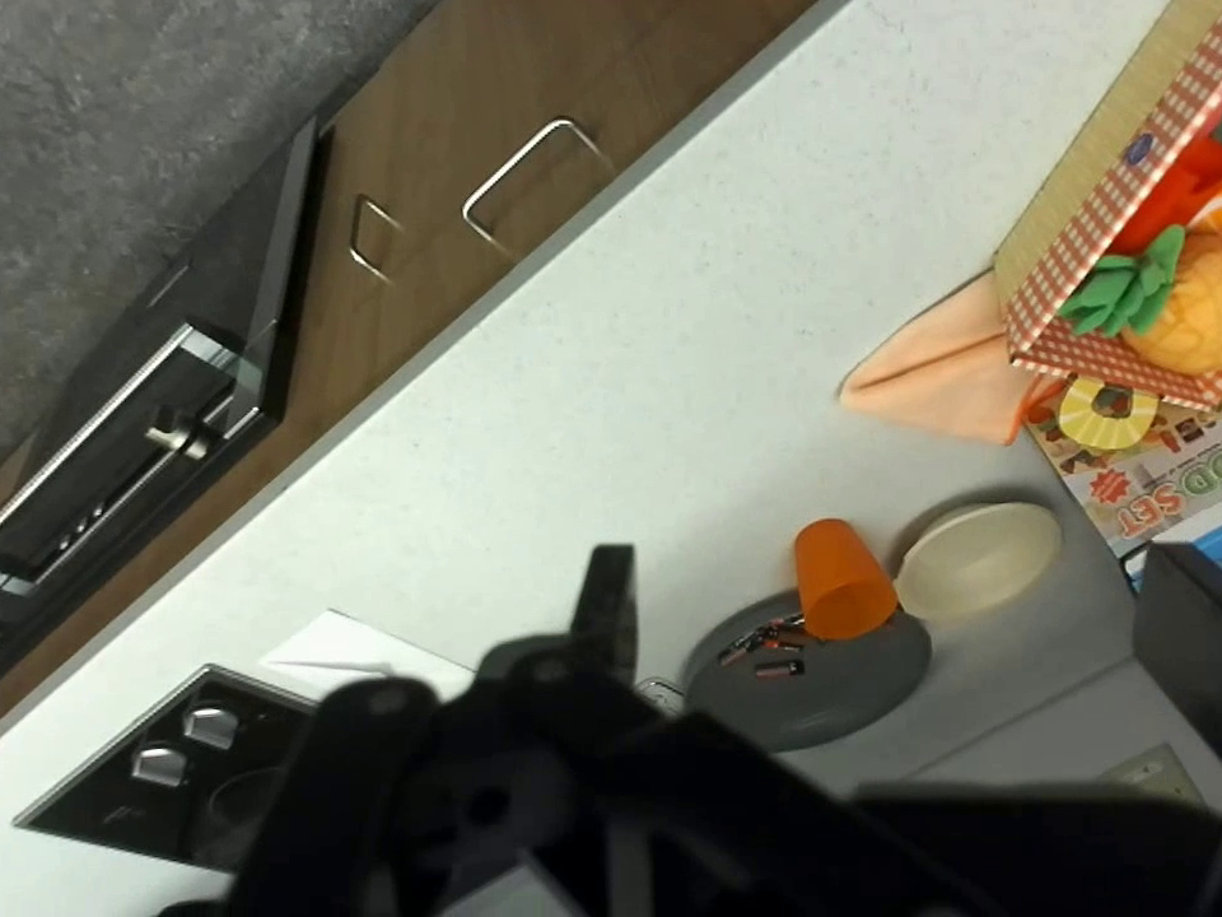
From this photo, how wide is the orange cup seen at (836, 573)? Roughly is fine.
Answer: Around 0.08 meters, I'd say.
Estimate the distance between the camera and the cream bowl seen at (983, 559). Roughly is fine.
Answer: About 0.86 meters from the camera.
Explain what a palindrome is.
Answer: A palindrome is a word or phrase that reads the same forwards and backwards.
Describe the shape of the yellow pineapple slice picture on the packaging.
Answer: It is a ring with a hole in the middle.
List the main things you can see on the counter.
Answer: There is a cup, a bowl, a plate with batteries, a folded cloth, a checkered box of toy food and a cooktop.
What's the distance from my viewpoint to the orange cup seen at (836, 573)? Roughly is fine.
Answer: Close to 0.78 meters.
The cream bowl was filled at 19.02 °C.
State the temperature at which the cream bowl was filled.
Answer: 19.02 °C
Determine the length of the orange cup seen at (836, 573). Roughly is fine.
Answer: I'd put the orange cup seen at (836, 573) at 0.11 meters.
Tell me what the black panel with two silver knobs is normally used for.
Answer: Cooking food
